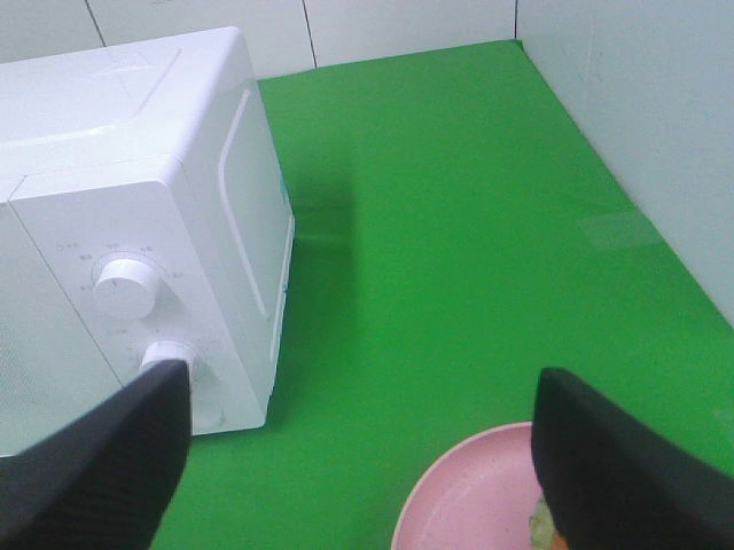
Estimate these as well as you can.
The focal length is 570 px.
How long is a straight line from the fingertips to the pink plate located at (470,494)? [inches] 11.7 inches.
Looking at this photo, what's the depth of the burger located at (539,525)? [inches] 13.8 inches.
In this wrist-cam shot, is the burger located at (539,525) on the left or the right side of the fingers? Right.
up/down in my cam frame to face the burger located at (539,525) Down.
